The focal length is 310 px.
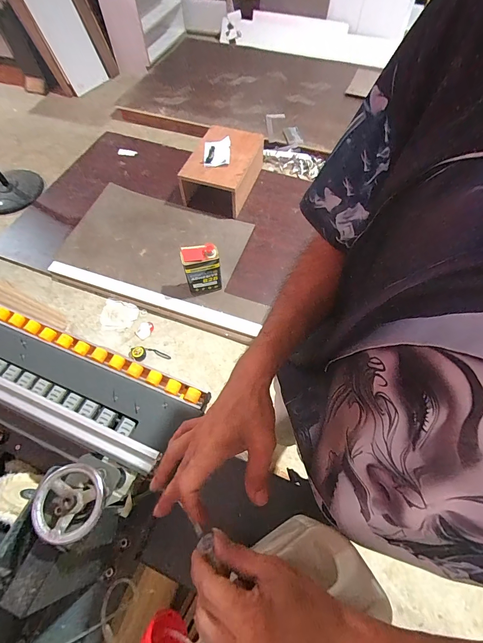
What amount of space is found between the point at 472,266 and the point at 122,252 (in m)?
1.77

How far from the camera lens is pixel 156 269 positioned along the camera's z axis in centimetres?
164.8

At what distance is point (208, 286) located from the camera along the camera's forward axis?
1.56 meters

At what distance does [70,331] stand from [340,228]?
4.980 feet

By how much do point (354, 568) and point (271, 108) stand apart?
2.68 meters

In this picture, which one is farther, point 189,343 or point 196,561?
point 189,343

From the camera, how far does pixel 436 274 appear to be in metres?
0.19

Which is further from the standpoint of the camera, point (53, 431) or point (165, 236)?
point (165, 236)

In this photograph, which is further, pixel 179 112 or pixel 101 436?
pixel 179 112

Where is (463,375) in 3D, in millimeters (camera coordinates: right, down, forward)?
(141, 34, 197)

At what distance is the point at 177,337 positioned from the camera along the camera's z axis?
1497mm

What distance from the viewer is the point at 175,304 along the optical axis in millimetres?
1546

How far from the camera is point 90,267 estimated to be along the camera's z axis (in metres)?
1.65

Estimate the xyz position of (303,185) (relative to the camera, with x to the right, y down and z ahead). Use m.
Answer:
(0.414, -0.909, 2.077)

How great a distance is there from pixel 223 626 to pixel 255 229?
175.9 centimetres

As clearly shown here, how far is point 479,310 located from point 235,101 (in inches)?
97.84

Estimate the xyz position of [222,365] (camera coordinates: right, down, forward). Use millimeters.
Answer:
(-91, 203, 1444)

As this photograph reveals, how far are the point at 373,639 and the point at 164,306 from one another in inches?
56.04

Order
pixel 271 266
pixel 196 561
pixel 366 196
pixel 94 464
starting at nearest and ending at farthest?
pixel 196 561, pixel 366 196, pixel 94 464, pixel 271 266

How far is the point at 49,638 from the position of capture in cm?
43.2

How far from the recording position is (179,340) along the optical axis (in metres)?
1.49

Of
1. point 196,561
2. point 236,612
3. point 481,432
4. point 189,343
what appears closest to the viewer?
point 481,432

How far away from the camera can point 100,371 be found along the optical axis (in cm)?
63.8
